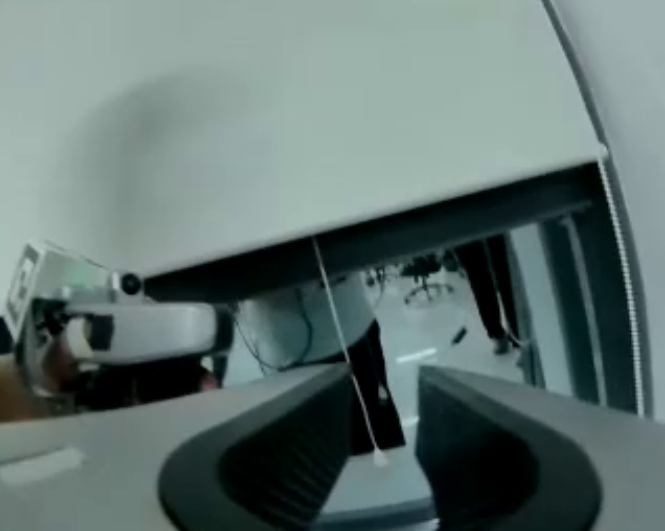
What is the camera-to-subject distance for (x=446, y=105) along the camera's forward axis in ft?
1.269

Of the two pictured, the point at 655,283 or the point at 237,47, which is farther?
the point at 237,47

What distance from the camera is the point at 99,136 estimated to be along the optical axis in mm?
491

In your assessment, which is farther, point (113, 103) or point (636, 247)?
point (113, 103)

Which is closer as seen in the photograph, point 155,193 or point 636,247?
point 636,247

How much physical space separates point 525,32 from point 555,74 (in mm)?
82

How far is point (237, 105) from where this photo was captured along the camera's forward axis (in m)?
0.435

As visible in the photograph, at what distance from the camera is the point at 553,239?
1.772 feet

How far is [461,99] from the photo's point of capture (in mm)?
381

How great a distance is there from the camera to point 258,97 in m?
0.428

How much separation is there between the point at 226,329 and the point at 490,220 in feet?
1.299

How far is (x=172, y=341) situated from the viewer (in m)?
0.158

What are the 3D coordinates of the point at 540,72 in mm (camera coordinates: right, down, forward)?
(305, -284, 349)

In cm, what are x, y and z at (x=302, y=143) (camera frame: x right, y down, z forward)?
(-4.7, -17.2, 42.9)

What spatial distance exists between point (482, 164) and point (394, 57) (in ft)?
0.665

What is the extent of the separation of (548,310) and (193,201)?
77.6 centimetres

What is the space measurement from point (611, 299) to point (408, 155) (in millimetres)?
413

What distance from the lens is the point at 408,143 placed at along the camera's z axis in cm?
40.4

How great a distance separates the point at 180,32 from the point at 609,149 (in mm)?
723

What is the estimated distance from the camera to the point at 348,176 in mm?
424

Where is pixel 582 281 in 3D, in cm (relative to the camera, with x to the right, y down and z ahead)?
(45.3, 4.4, 47.5)
